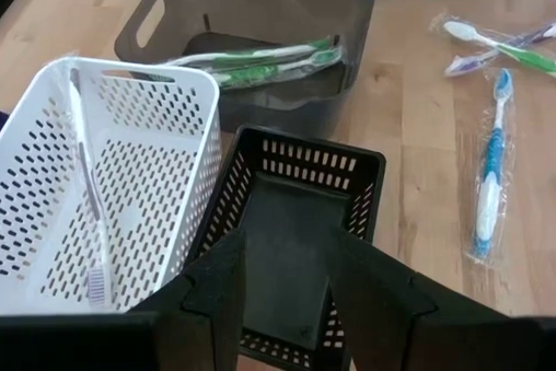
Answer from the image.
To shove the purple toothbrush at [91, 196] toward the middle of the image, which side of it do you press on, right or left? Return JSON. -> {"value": "left"}
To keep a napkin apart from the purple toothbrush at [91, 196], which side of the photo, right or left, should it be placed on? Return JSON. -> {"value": "right"}
